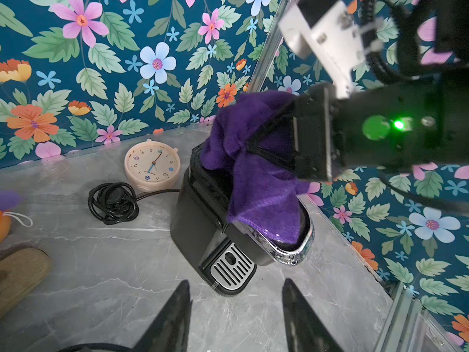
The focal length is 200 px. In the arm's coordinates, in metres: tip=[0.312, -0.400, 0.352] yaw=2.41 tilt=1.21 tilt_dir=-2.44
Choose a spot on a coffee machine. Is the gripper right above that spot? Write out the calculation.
Coffee machine: pixel (193, 213)
Spot straight below the gripper: (173, 340)
Gap right in the picture ≈ -0.014 m (as if seen from straight overhead; perspective puts the point's pixel right of the landing spot)
Gap up in the picture ≈ 0.139 m
Picture right, in the arm's axes = (cos(yaw), sin(yaw)) = (cos(2.41), sin(2.41)) = (-0.744, 0.668)
Picture up, in the arm's axes = (-sin(yaw), cos(yaw)) = (-0.668, -0.744)
Move = gap right × picture right + gap up × picture up = -0.014 × (-0.744, 0.668) + 0.139 × (-0.668, -0.744) = (-0.082, -0.113) m
Goal = tip + move = (0.312, -0.400) + (-0.082, -0.113) = (0.230, -0.513) m
Distance to move = √((-0.082)² + (-0.113)²) = 0.140 m
Lined up (within 0.02 m)? 0.140 ≥ 0.02, so no
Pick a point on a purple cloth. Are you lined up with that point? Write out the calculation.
Purple cloth: pixel (260, 170)
Spot straight below the gripper: (173, 340)
Gap right in the picture ≈ 0.028 m
Gap up in the picture ≈ 0.102 m
Picture right, in the arm's axes = (cos(yaw), sin(yaw)) = (cos(2.41), sin(2.41)) = (-0.744, 0.668)
Picture up, in the arm's axes = (-sin(yaw), cos(yaw)) = (-0.668, -0.744)
Move = gap right × picture right + gap up × picture up = 0.028 × (-0.744, 0.668) + 0.102 × (-0.668, -0.744) = (-0.089, -0.057) m
Goal = tip + move = (0.312, -0.400) + (-0.089, -0.057) = (0.223, -0.457) m
Distance to move = √((-0.089)² + (-0.057)²) = 0.106 m
Lined up (within 0.02 m)? 0.106 ≥ 0.02, so no
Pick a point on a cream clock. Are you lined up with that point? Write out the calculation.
Cream clock: pixel (152, 165)
Spot straight below the gripper: (173, 340)
Gap right in the picture ≈ -0.118 m
Gap up in the picture ≈ 0.308 m
Picture right, in the arm's axes = (cos(yaw), sin(yaw)) = (cos(2.41), sin(2.41)) = (-0.744, 0.668)
Picture up, in the arm's axes = (-sin(yaw), cos(yaw)) = (-0.668, -0.744)
Move = gap right × picture right + gap up × picture up = -0.118 × (-0.744, 0.668) + 0.308 × (-0.668, -0.744) = (-0.118, -0.308) m
Goal = tip + move = (0.312, -0.400) + (-0.118, -0.308) = (0.194, -0.708) m
Distance to move = √((-0.118)² + (-0.308)²) = 0.330 m
Lined up (within 0.02 m)? 0.330 ≥ 0.02, so no
